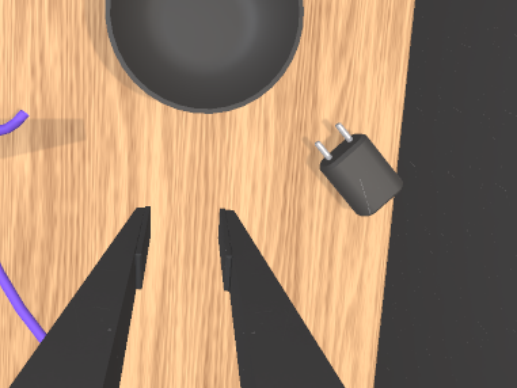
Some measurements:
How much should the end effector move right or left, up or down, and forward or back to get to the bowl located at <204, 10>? right 11 millimetres, up 71 millimetres, forward 156 millimetres
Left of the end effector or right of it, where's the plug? right
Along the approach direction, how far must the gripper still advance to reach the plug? 125 millimetres
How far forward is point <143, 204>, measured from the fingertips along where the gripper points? 127 millimetres
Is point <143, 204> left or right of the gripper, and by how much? left 31 millimetres
